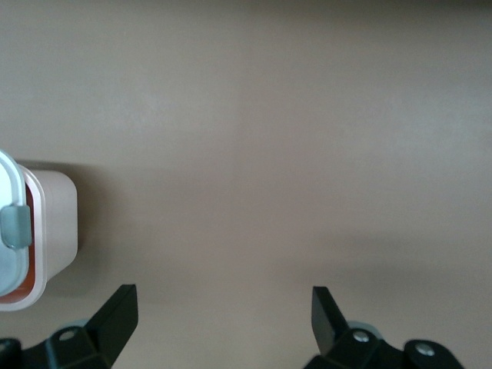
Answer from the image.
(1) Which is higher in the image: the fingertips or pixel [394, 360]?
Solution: The fingertips
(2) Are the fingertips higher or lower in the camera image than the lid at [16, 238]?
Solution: Lower
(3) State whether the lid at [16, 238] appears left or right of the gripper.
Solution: Left
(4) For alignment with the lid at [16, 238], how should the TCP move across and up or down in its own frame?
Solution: 30 centimetres to the left, 4 centimetres down
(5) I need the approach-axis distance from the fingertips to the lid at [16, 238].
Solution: 24 centimetres
